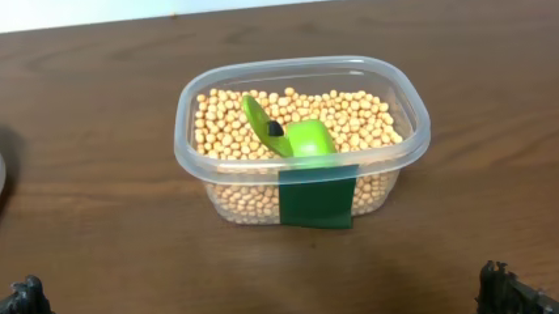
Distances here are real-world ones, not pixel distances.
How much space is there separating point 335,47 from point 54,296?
370 millimetres

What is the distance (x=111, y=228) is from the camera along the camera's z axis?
0.985ft

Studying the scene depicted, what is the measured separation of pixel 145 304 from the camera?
25.4 cm

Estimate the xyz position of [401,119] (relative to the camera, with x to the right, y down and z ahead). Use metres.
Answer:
(0.080, -0.024, 0.286)

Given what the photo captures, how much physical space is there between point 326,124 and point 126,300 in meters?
0.176

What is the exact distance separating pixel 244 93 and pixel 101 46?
293 millimetres

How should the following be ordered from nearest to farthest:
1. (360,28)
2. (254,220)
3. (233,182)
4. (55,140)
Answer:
(233,182)
(254,220)
(55,140)
(360,28)

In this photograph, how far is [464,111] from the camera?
1.251 ft

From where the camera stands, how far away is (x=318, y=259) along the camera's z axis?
0.274m

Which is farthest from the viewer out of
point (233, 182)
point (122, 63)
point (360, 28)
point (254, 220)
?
point (360, 28)

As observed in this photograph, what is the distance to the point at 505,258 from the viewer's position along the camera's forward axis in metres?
0.268

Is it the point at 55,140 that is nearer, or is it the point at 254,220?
the point at 254,220

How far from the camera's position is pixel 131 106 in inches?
16.44

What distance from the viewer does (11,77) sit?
0.475m

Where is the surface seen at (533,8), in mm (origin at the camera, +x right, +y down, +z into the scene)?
(304, -178, 529)

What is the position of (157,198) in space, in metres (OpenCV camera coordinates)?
(-0.094, 0.032, 0.321)

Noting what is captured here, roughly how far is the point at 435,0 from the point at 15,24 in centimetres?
55.9

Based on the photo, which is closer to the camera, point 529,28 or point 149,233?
point 149,233

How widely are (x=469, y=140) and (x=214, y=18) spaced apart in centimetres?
35.9

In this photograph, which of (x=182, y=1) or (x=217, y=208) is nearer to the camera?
(x=217, y=208)

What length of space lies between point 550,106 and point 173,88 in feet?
1.150

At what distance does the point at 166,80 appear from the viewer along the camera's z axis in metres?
0.450

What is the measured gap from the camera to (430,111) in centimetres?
38.5
